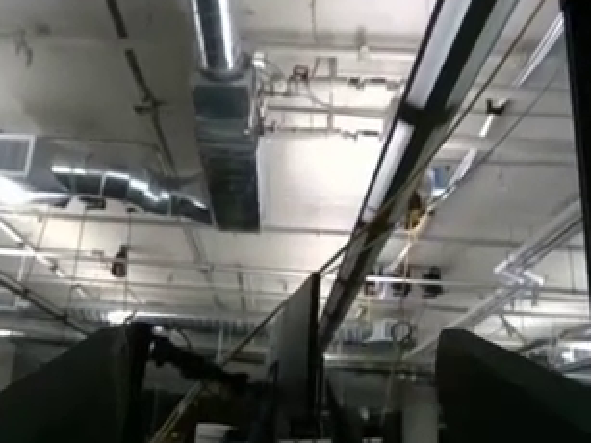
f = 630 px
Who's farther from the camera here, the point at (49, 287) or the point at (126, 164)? the point at (49, 287)
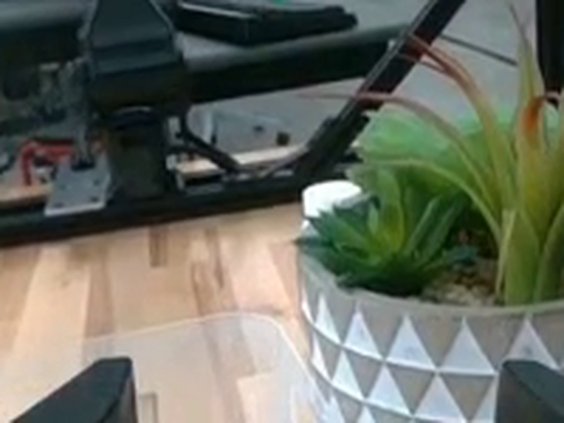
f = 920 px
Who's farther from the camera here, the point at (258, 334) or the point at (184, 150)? the point at (184, 150)
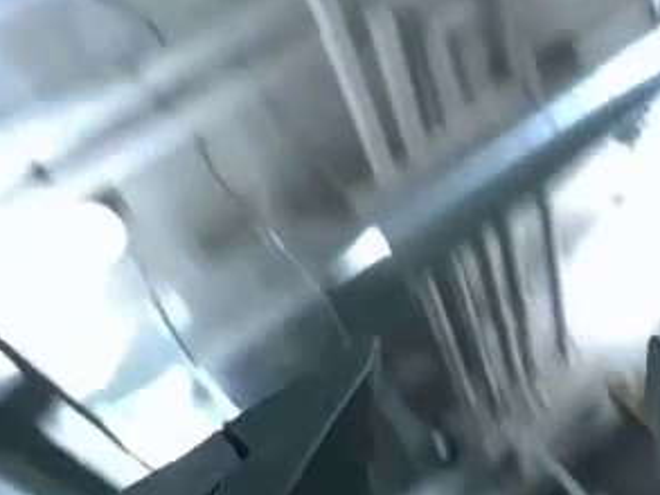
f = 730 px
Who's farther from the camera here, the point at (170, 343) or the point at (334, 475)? the point at (170, 343)
